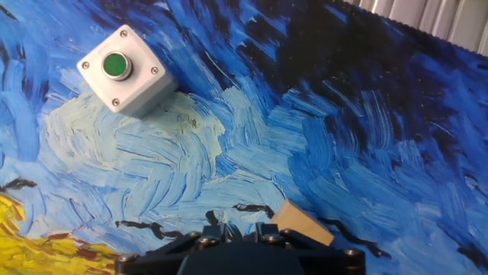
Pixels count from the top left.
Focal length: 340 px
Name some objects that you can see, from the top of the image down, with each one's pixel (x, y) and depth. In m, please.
- white box with green button: [123, 71], 0.354 m
- wooden block: [289, 215], 0.364 m

